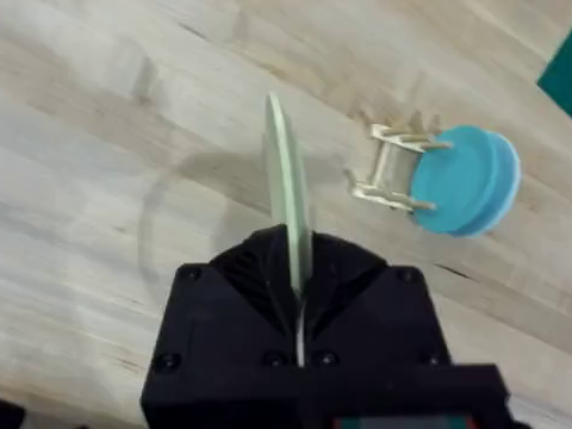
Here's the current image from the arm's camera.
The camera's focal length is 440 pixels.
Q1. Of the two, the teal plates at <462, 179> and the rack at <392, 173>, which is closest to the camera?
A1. Pretty sure it's the teal plates.

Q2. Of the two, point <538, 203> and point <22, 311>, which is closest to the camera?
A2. Pretty sure it's point <22, 311>.

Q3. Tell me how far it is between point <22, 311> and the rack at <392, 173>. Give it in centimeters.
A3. 41.1 cm or so.

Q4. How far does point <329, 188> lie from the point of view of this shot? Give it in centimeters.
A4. It's 48.6 cm away.

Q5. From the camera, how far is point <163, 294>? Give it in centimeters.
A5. Estimated at 45.8 cm.

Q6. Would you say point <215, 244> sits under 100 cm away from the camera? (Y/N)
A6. Y

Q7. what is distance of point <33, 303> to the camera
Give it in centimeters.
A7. 43.1 cm.

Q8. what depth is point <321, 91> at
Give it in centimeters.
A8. Point <321, 91> sits about 47.2 cm away.

